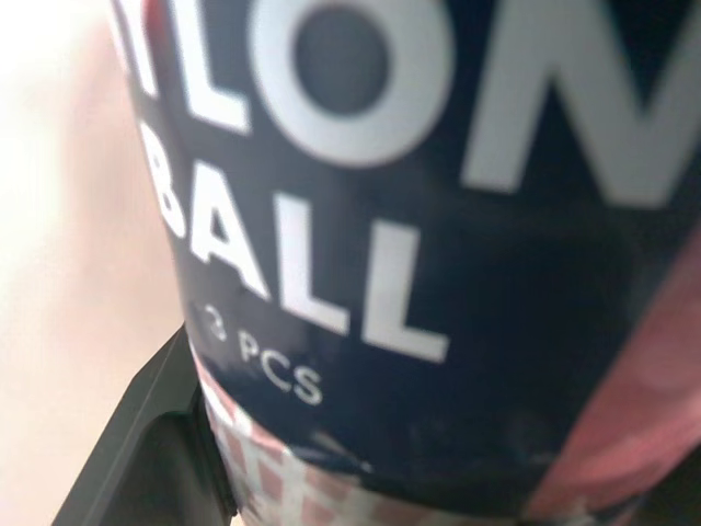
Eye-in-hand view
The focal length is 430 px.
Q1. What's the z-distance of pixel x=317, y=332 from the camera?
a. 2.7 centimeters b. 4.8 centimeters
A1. b

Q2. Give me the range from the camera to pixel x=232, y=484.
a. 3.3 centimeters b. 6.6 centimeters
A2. b

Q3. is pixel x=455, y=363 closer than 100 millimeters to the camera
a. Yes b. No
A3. a

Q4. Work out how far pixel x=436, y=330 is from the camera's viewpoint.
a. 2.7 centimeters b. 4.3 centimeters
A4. b

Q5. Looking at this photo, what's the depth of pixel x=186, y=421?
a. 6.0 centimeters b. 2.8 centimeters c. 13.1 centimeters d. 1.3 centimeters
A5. a

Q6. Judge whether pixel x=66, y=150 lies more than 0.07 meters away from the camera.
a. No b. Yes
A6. b

